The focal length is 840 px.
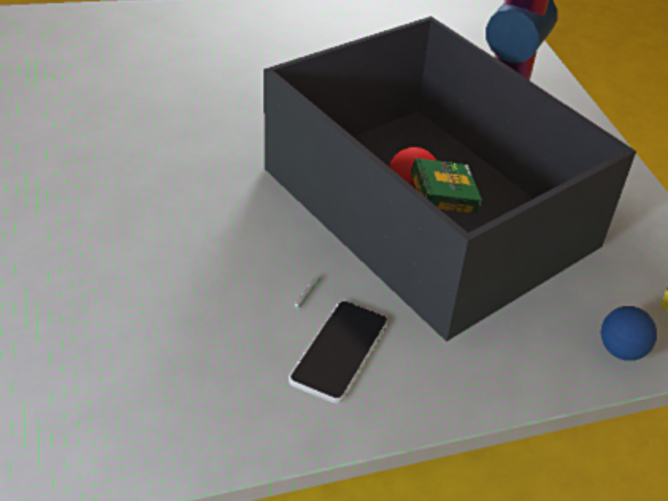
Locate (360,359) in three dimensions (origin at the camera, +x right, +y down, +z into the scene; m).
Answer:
(0.032, 0.126, 0.989)

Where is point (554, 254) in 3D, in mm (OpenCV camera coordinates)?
(285, 5, 1071)

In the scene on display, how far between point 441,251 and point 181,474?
0.364 meters

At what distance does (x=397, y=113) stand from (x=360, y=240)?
329 millimetres

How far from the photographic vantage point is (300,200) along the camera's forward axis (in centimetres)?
119.1

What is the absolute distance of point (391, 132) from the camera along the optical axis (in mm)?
1325

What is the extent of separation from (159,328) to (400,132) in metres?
0.516

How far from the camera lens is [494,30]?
1209 millimetres

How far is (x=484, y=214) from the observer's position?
1192mm

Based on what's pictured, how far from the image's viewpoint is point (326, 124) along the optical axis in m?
1.053

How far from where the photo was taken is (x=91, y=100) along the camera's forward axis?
4.415 feet

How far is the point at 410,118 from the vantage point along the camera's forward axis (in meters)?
1.356

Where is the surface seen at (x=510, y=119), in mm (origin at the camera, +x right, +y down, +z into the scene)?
(255, -190, 1200)

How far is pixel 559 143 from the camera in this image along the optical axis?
1.137 meters

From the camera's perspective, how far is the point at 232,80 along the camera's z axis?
4.629 feet
